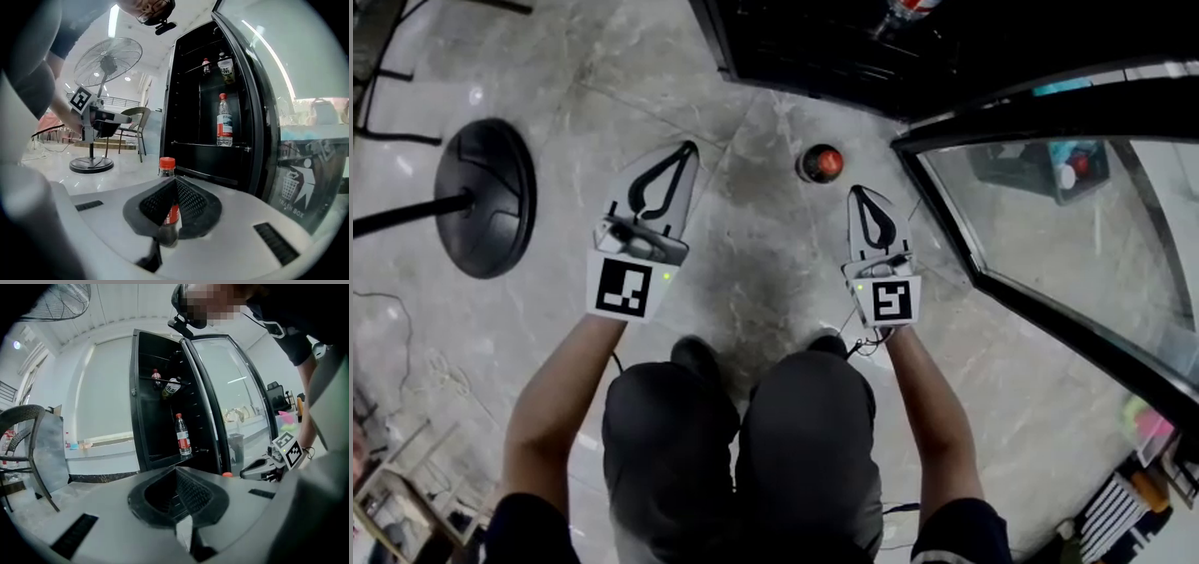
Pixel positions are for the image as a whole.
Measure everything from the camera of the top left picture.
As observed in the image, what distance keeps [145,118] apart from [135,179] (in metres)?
0.848

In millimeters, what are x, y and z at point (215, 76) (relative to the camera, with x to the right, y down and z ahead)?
(305, -465, 500)

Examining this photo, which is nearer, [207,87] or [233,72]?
[233,72]

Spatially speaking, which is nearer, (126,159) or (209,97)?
(209,97)

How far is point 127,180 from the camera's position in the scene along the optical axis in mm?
478

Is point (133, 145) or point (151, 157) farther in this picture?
point (133, 145)

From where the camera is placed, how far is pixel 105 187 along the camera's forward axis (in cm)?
33.3

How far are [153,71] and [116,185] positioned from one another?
148.46 inches

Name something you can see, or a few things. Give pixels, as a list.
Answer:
- clear bottle (223, 122)

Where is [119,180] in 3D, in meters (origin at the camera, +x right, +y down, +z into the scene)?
(-0.375, 0.287, 0.445)

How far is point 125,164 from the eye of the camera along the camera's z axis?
0.770m

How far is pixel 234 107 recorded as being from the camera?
0.431m

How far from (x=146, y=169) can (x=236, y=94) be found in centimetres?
93.4

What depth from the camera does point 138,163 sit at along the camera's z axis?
2.941 ft

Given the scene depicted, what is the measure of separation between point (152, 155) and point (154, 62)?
3374 millimetres

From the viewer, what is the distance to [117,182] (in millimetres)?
427

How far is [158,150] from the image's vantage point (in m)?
1.630

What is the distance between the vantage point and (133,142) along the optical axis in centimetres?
198.8
